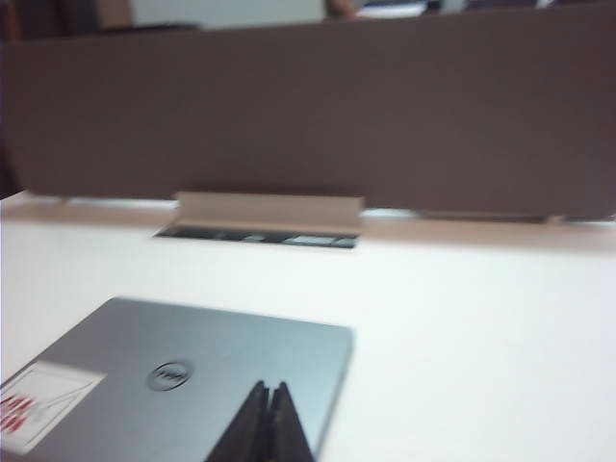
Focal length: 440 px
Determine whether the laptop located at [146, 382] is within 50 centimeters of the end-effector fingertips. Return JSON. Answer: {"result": true}
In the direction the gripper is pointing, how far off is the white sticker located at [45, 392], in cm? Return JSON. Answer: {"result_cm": 20.9}
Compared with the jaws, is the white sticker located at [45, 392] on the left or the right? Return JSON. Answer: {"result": "left"}
